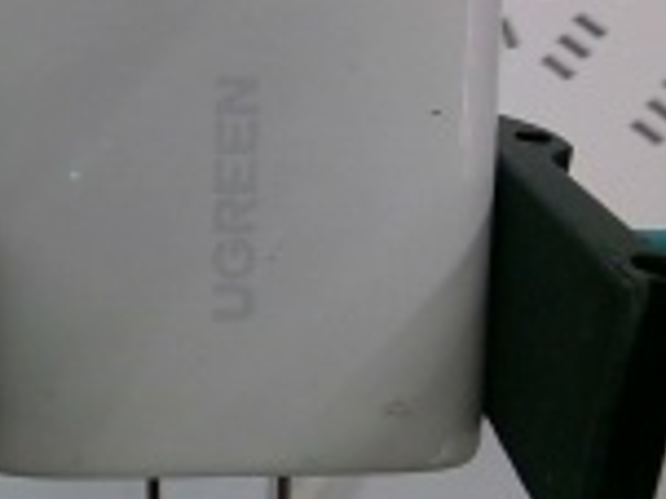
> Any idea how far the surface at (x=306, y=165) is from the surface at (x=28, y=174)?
2.6 centimetres
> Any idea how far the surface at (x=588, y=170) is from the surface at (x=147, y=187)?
16.5 centimetres
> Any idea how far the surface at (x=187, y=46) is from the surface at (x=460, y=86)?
2.6 centimetres
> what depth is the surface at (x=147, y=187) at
8.8 centimetres
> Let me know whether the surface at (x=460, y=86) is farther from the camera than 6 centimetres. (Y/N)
Y
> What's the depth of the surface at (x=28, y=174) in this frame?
8.7 centimetres
